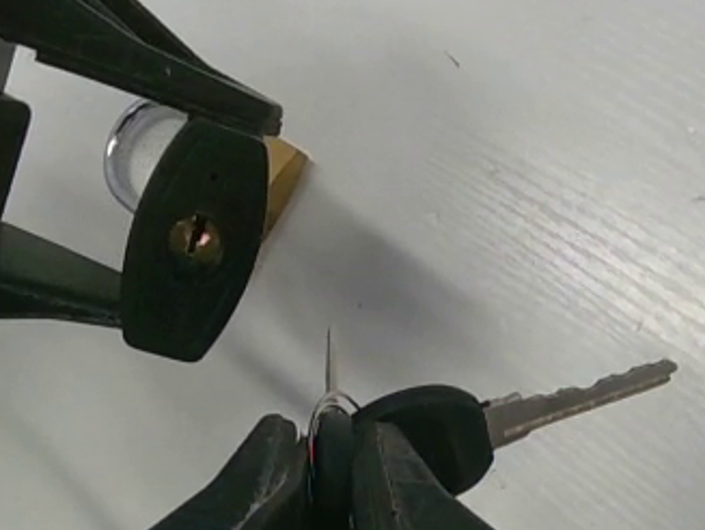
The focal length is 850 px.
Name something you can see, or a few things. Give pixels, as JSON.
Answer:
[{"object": "key", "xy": [576, 399]}]

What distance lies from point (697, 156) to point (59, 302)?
205 millimetres

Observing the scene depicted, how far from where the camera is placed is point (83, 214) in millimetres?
398

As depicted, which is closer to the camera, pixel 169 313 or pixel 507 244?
pixel 169 313

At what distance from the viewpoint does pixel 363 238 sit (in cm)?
33.0

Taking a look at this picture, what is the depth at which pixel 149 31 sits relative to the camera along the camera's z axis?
24.0 cm

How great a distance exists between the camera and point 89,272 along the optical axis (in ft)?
0.763

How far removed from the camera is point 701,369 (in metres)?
0.264

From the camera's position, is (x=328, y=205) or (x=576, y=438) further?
(x=328, y=205)

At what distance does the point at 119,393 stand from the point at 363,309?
119 millimetres

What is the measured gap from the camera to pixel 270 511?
0.306ft

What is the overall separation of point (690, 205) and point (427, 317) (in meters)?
0.097

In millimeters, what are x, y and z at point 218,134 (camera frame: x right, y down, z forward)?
(-30, -29, 193)

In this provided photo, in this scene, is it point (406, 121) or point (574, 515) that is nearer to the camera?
point (574, 515)

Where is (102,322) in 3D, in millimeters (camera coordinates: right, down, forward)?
(-66, 15, 222)

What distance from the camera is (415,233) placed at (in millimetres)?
320

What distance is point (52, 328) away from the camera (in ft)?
1.278

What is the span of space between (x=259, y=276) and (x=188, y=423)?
2.63 inches
